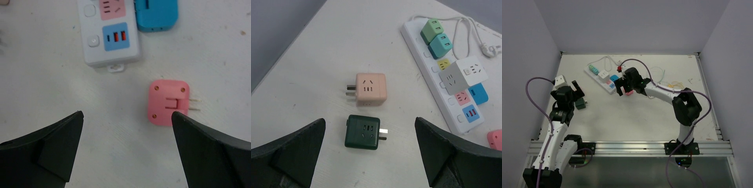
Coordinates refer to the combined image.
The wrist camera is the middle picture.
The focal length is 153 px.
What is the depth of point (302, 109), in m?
0.306
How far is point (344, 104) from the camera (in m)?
0.325
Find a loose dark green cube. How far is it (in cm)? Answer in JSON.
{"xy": [364, 132], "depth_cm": 26.0}
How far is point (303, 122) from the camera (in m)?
0.299
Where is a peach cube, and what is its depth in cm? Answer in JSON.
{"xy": [370, 90], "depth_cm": 28.4}
